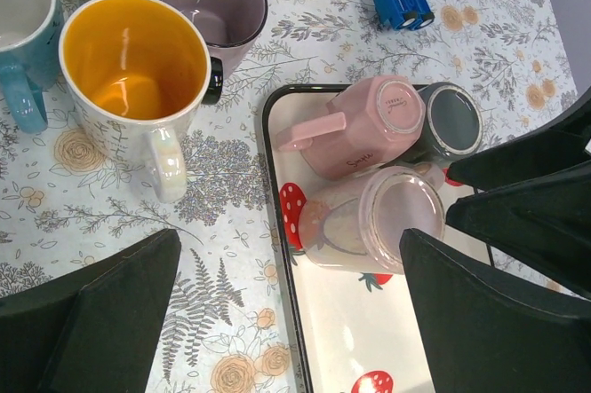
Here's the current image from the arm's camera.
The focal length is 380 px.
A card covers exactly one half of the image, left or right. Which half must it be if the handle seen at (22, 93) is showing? right
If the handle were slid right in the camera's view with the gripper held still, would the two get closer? yes
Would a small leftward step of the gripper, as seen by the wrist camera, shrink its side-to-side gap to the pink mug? no
